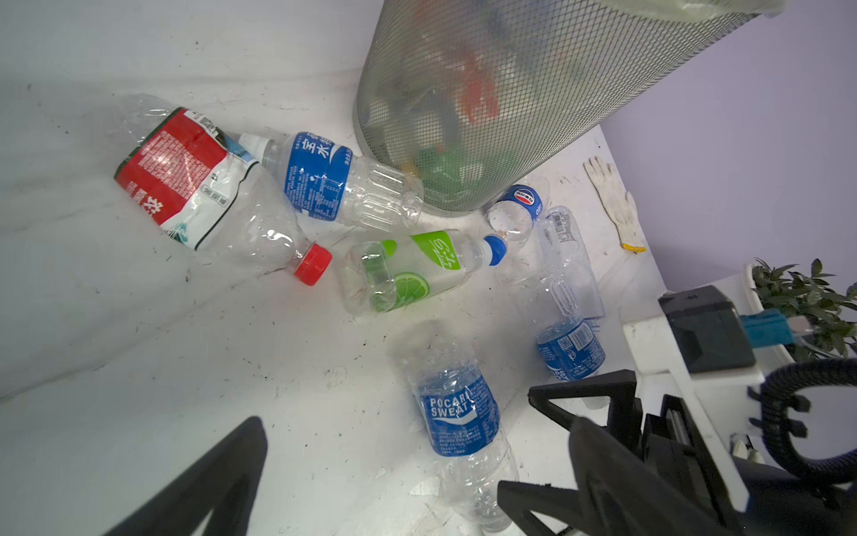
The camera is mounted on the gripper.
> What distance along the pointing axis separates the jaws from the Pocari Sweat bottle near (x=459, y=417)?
9.8 centimetres
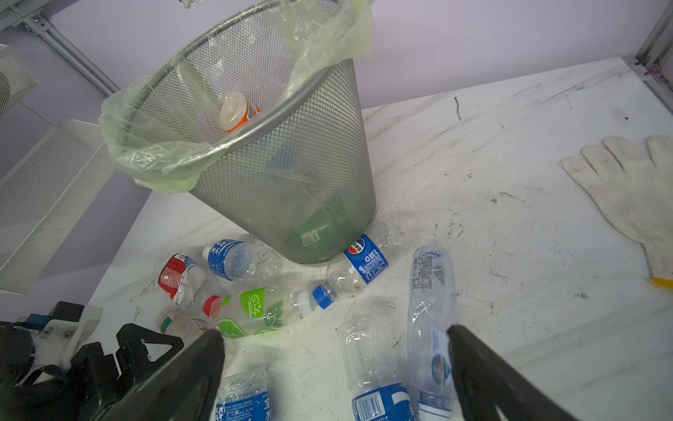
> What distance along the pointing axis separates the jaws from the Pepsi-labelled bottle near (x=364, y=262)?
19.6 centimetres
